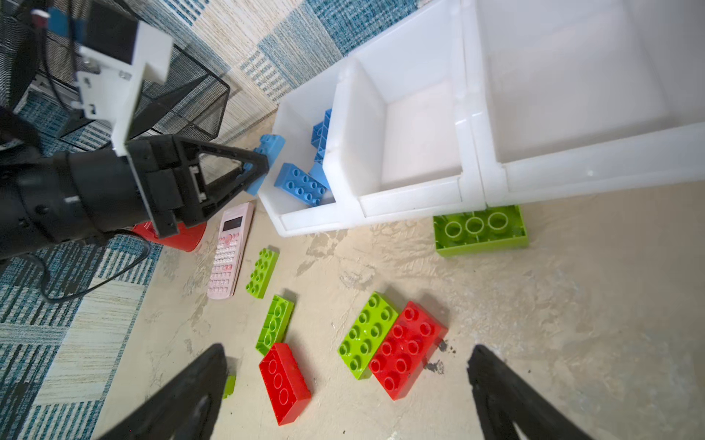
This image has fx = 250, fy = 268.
(1) Camera-to-upturned green brick at (480, 230) range? Use centimetres.
Solution: Approximately 19.8 cm.
(2) Looking at this photo, what's the depth of the paired green brick at (368, 329)? Use centimetres.
Solution: Approximately 22.0 cm.
(3) Has the pink calculator at (230, 255) got more than 100 cm of space between it and the camera? Answer yes or no.
Solution: No.
(4) Measure how far the upturned green brick at (480, 230) and the paired green brick at (368, 329) are from each other. Use centimetres.
Solution: Approximately 12.3 cm.
(5) How far away does the paired red brick at (408, 348) sit from the point where this was shot? Use centimetres.
Solution: Approximately 19.0 cm.
